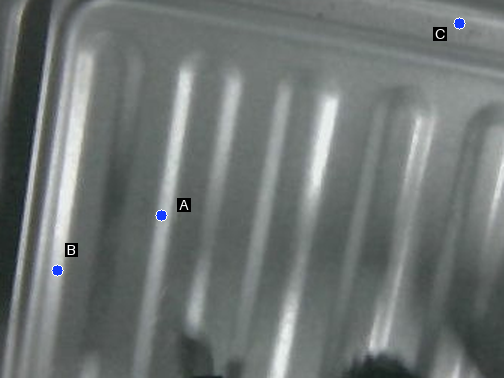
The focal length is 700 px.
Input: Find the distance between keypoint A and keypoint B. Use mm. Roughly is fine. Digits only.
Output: 25
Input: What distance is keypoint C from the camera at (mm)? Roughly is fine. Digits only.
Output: 139
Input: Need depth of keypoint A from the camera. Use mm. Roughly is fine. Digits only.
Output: 152
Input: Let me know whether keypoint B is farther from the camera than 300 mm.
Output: no
